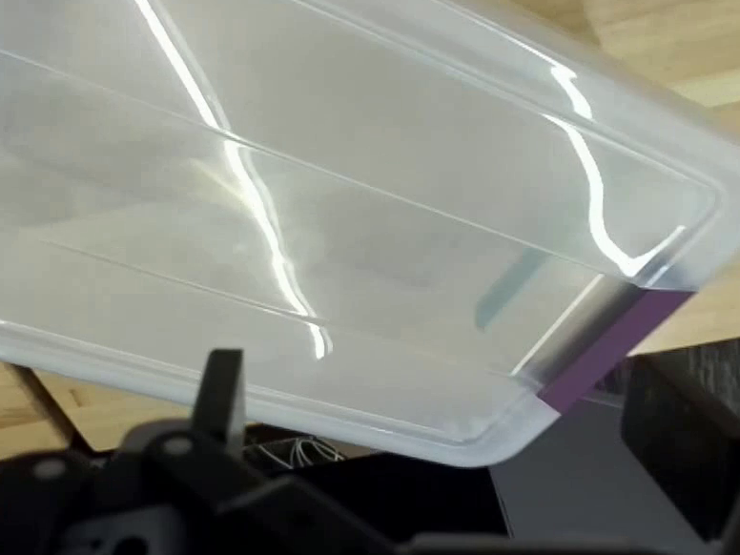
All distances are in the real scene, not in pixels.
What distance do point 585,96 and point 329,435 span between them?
0.252m

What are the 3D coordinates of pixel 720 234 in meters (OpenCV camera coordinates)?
(0.181, -0.022, 0.381)

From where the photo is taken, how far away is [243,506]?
0.294ft

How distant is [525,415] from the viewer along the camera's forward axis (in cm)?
45.8

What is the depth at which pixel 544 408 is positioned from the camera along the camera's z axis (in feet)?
1.490

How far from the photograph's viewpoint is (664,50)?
19.00 inches

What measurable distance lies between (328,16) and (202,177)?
92 mm

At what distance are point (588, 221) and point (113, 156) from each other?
23.2cm

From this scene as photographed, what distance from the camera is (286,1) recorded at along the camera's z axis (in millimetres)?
271

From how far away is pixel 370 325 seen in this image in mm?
383

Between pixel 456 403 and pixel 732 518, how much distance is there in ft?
1.136

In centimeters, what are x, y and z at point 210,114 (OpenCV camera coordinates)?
(-6.9, -7.0, 29.8)

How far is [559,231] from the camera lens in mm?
359

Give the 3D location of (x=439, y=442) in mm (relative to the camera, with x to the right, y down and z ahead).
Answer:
(45, 110, 465)

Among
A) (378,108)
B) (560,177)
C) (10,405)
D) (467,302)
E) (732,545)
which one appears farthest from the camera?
(10,405)

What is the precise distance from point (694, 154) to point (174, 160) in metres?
0.243

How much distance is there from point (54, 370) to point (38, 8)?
7.84 inches

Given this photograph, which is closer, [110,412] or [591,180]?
[591,180]

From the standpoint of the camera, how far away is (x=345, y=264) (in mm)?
358

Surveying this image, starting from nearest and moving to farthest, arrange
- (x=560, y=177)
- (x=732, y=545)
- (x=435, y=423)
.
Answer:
(x=732, y=545)
(x=560, y=177)
(x=435, y=423)

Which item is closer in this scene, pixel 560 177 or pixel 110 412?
pixel 560 177

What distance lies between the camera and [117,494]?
4.14 inches

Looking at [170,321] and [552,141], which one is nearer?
[552,141]
